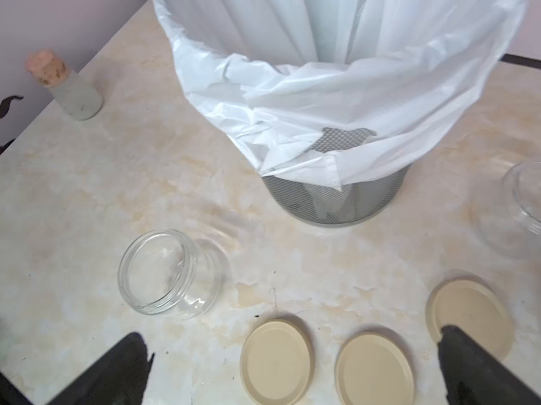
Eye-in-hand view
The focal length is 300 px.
Q1. left/right + up/down from the gripper axis to the white liner at (338, 34)
Tell me briefly.
A1. I'd say 5.3 cm to the right and 6.8 cm up.

Q2. how far ahead along the gripper direction is the white liner at (338, 34)
Tell me briefly.
A2. 34.5 cm forward.

